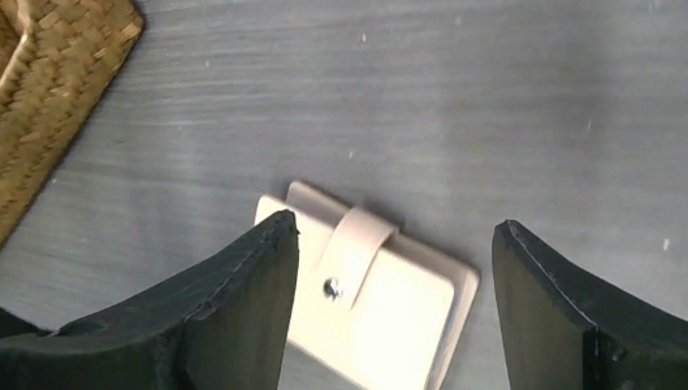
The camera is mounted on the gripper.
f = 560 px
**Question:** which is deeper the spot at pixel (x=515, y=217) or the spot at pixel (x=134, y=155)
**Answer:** The spot at pixel (x=134, y=155).

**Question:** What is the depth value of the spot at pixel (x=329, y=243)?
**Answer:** 250 millimeters.

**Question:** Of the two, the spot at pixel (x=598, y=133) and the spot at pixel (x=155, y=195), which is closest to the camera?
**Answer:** The spot at pixel (x=598, y=133).

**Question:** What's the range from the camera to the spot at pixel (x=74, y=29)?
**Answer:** 290 millimeters.

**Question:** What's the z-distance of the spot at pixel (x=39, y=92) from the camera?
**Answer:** 312 millimeters.

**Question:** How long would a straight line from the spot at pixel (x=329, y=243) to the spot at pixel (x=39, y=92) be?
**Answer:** 183 millimeters.

